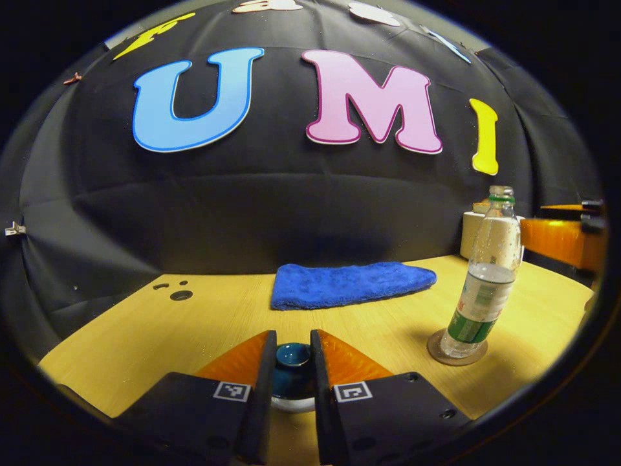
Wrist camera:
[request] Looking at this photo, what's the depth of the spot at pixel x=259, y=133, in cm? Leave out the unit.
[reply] 36.3
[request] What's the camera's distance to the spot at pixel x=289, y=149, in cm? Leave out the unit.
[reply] 38.5
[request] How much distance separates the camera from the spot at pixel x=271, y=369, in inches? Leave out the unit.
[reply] 3.5
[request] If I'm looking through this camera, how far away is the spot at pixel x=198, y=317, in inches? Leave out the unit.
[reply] 12.1
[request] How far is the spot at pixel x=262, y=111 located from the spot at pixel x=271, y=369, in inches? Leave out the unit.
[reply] 18.1
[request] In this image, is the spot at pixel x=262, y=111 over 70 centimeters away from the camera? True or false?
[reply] False
